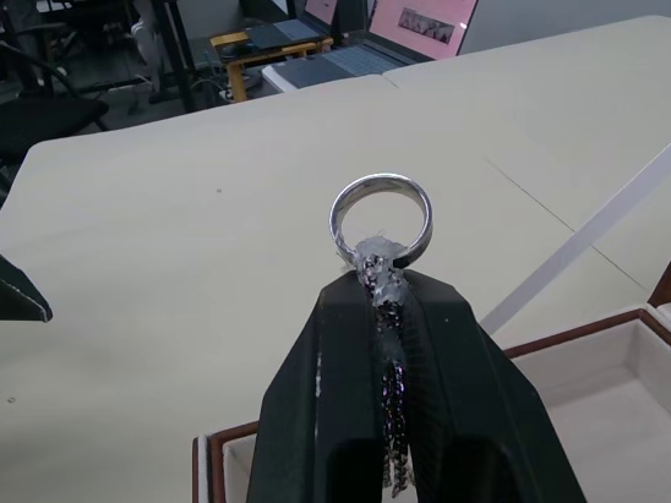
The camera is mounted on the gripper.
Can you estimate how far the spot at column 336, row 294 is from the spot at column 403, row 7 in cm? Just the number. 105.6
The spot at column 197, row 446 further away than the spot at column 336, row 294? Answer yes or no. Yes
In the actual world, the spot at column 558, row 338 is how far from the spot at column 458, row 11 in cm? Just the number. 83.3
What depth does the camera see the spot at column 403, row 7 at in cm? Just the number. 99.1
Give me the depth of the spot at column 579, row 331. Measure in cm. Just the number. 16.7
From this vantage point, how far off is the spot at column 385, row 253 in cm? Just the number. 9.6
Checking: how far is the spot at column 558, row 338 from my camera right now in cm? Just the number. 16.6
Tell me the distance from the viewpoint to the spot at column 458, row 11. Measure in cm. Just the number. 84.4
